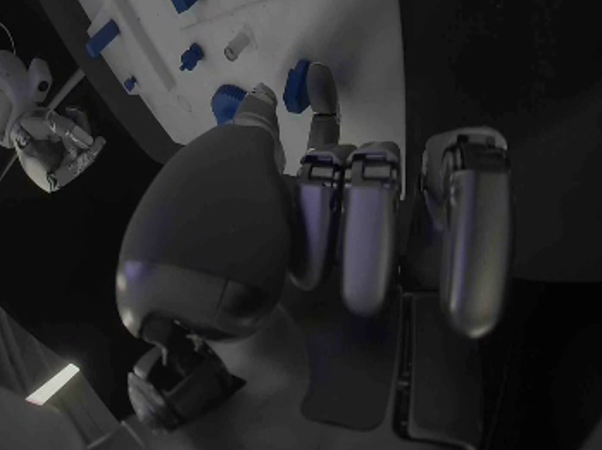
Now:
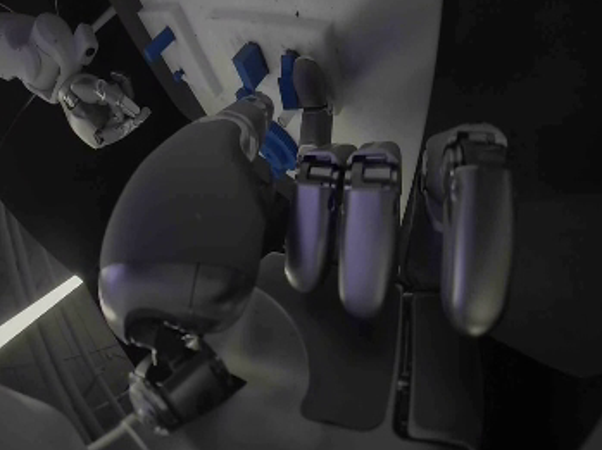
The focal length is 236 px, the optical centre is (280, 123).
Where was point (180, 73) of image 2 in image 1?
[131, 82]
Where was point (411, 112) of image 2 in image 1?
out of view
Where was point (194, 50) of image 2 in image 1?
[137, 35]
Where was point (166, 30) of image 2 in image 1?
[109, 23]
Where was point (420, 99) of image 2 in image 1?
out of view
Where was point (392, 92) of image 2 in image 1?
out of view
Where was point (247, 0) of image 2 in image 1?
out of view
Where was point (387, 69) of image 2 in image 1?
out of view
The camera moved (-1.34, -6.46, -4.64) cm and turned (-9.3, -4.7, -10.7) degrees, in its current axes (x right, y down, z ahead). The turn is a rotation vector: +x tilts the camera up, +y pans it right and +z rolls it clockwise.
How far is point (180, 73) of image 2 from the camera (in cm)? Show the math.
In image 1: (131, 82)
Lens distortion: too large to triangulate
Depth ~ 31.5 cm
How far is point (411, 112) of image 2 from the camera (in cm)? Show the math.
In image 1: out of view, so can't triangulate
Depth ~ 11.3 cm
